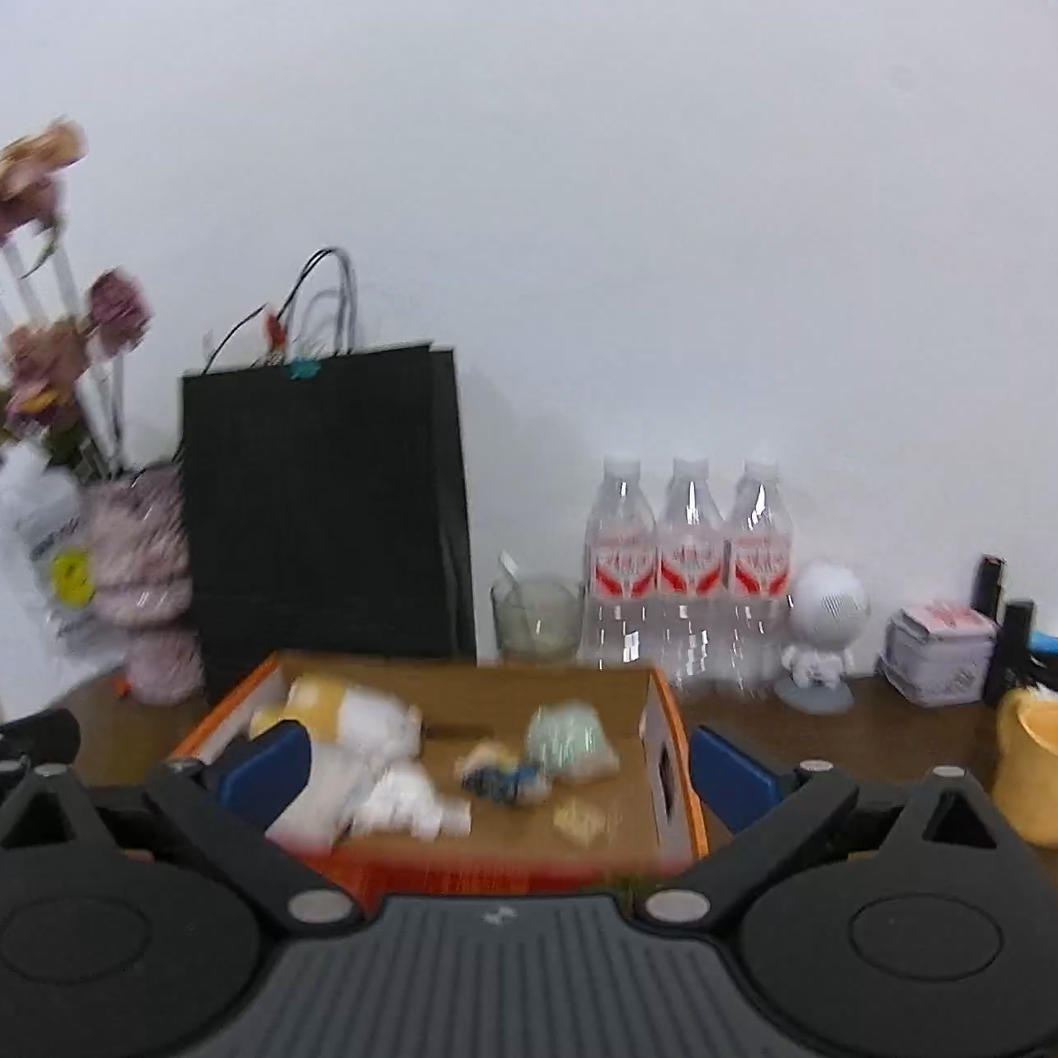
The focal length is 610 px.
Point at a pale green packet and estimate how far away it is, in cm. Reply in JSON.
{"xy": [569, 736], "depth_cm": 42.9}
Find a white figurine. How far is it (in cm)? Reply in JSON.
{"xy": [827, 633], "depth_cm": 50.3}
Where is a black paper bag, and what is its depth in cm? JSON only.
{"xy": [328, 502], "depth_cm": 48.5}
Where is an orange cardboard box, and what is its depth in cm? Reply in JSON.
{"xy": [230, 704], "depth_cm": 43.3}
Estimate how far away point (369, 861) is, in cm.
28.6
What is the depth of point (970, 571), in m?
0.528
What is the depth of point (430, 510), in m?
0.465
